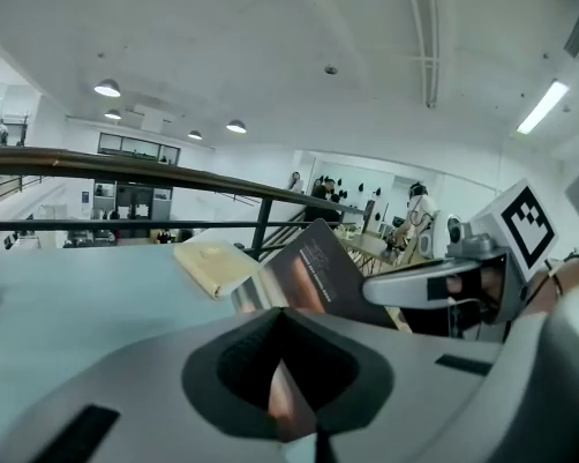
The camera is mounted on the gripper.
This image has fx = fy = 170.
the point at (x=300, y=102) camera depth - 149.3 in
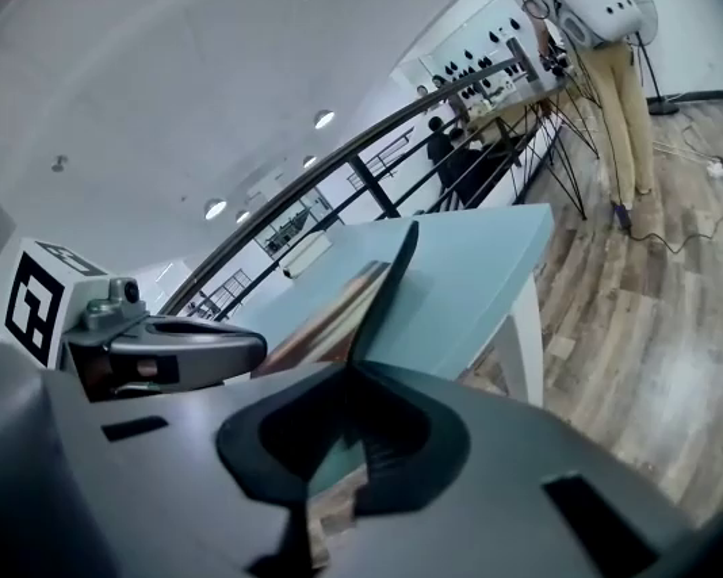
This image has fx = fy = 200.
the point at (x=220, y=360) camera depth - 4.5 in
